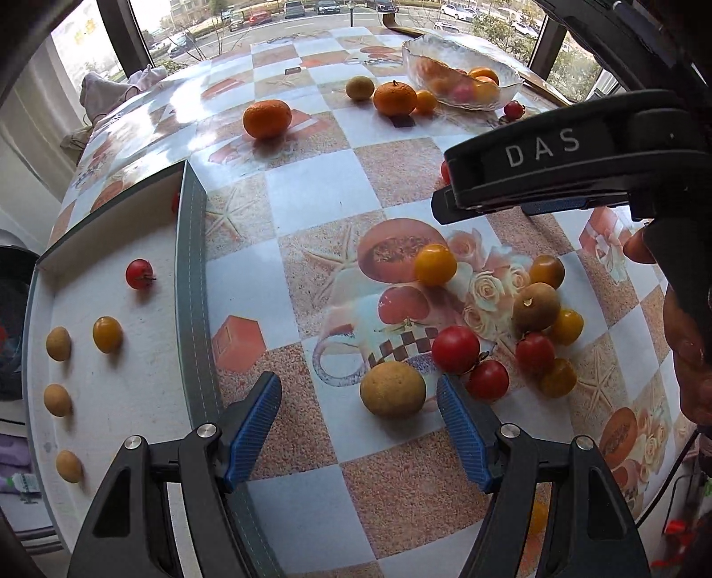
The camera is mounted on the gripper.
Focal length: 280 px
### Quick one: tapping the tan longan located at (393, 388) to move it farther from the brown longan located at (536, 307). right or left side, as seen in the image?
right

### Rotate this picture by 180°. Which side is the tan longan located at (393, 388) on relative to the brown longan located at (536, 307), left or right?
right

